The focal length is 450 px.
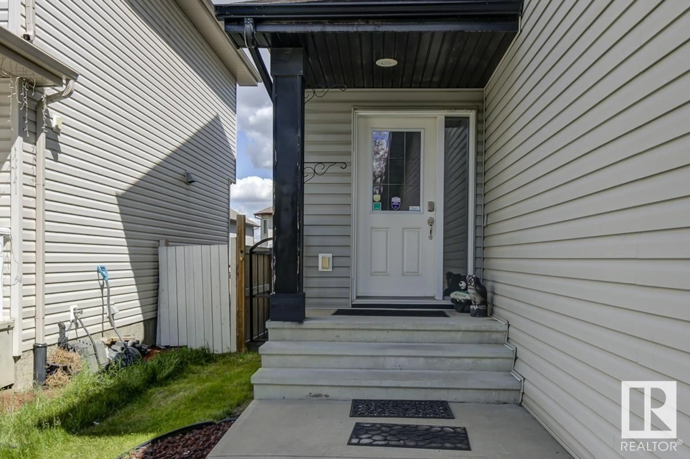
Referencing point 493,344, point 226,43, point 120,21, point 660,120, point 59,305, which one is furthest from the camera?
point 226,43

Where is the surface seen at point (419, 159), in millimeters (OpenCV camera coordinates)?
(783, -733, 4672)

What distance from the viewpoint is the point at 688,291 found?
1.55m

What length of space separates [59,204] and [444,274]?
3928 mm

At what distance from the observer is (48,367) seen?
4.07m

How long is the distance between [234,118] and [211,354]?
6647 millimetres

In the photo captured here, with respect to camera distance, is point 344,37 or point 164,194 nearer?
point 344,37

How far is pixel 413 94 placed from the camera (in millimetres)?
4656

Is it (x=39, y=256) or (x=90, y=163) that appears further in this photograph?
(x=90, y=163)

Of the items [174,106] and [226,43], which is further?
[226,43]

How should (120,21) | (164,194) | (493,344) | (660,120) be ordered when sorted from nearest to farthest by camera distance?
(660,120)
(493,344)
(120,21)
(164,194)

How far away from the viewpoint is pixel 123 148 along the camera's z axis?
570 centimetres

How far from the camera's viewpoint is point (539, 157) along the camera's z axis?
2967 millimetres

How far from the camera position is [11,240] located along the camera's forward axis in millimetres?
3846

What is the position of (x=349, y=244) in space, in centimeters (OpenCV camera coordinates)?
(5, 16, 464)

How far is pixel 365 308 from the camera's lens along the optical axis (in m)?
4.45

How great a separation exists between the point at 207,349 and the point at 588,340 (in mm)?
4145

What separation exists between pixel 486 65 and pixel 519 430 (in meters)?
3.04

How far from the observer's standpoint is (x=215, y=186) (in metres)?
9.12

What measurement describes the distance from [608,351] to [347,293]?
9.18 ft

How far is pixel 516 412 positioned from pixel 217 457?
74.8 inches

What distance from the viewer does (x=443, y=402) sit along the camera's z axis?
3.11 m

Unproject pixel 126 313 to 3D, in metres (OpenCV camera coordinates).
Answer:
(-2.71, 1.04, 5.53)
